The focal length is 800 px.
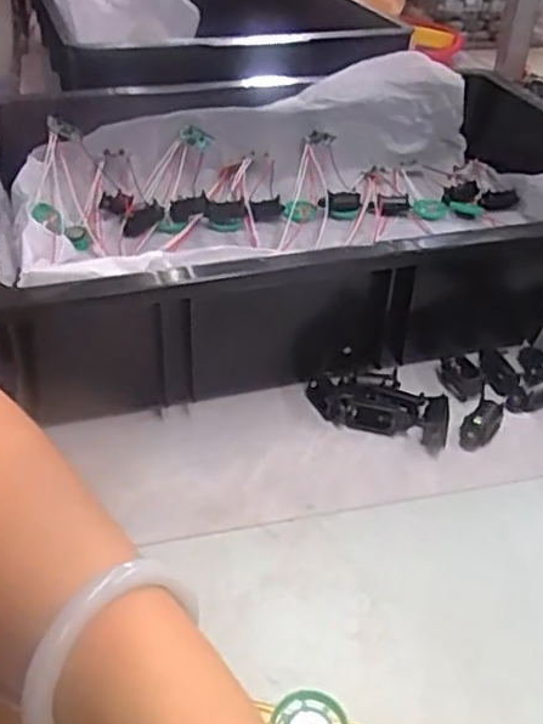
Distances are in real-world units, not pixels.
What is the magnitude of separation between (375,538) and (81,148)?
0.39m

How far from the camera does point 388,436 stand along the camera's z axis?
1.451ft

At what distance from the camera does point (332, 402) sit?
45.4cm

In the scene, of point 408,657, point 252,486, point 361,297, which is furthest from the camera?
point 361,297

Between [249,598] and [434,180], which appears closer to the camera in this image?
[249,598]

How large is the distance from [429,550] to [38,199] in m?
0.39

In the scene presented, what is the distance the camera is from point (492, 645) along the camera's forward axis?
1.122 feet

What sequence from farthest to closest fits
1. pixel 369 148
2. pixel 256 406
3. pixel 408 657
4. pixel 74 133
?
pixel 369 148, pixel 74 133, pixel 256 406, pixel 408 657

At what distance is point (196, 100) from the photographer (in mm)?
648

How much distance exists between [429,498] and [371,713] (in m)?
0.12

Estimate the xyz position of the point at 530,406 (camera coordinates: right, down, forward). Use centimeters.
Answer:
(15.0, 2.5, 46.1)

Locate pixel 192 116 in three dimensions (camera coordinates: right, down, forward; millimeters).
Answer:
(-64, -200, 633)

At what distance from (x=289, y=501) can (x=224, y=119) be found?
1.162 feet

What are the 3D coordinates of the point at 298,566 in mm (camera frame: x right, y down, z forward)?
(13, 93, 373)

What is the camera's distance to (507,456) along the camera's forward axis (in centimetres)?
43.3

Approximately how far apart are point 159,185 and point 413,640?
44.5 cm

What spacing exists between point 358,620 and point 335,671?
26 millimetres

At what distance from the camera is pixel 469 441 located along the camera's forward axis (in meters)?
0.44

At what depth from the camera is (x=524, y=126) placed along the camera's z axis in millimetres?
705

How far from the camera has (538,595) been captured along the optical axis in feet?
1.18

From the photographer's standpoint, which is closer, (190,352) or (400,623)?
(400,623)

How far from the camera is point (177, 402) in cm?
45.4
